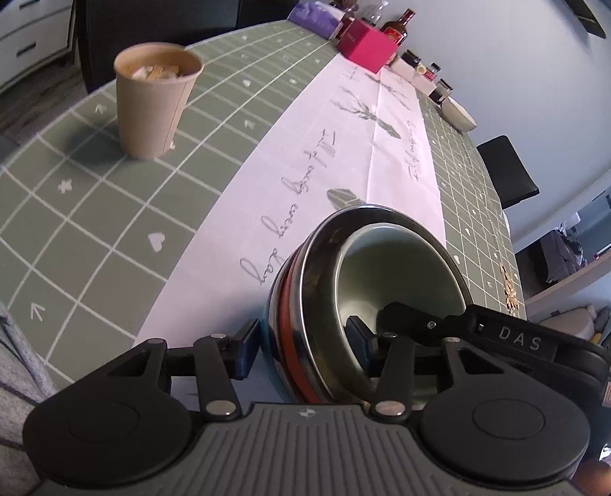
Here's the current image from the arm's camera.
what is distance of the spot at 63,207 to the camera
0.165 metres
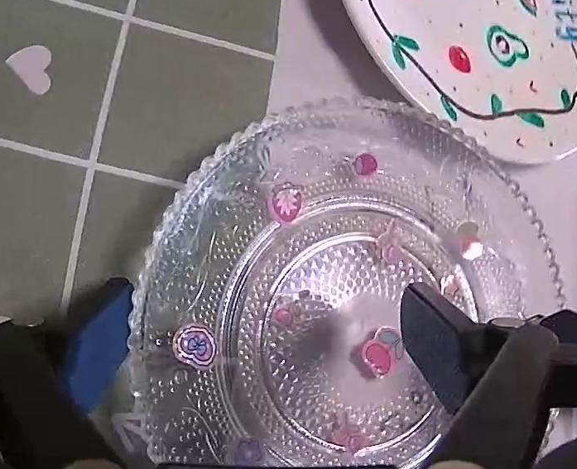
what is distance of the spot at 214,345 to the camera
0.173 metres
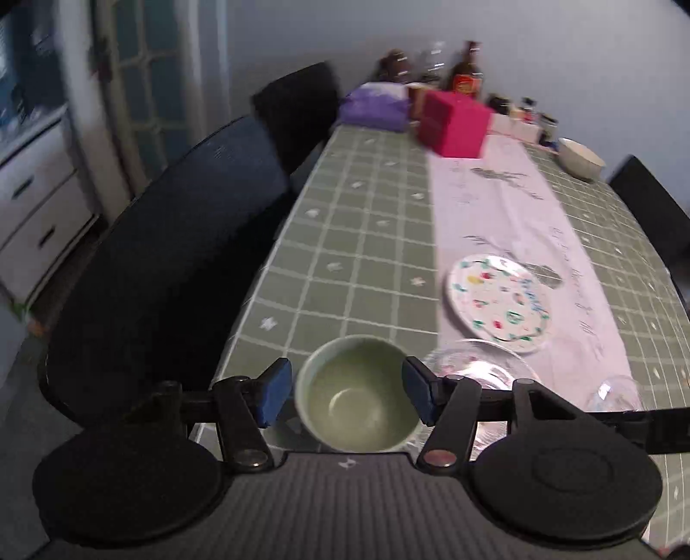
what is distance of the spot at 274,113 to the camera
0.476 metres
